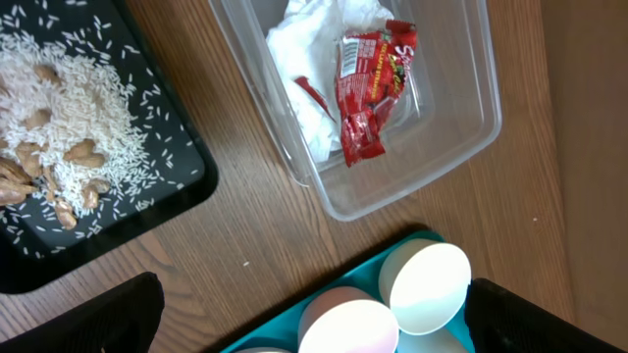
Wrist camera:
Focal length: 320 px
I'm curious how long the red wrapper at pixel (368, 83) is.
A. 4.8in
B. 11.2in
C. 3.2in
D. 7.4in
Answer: A
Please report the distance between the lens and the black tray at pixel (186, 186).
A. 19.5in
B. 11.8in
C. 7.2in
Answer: B
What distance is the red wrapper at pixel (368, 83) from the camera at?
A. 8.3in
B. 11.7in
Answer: B
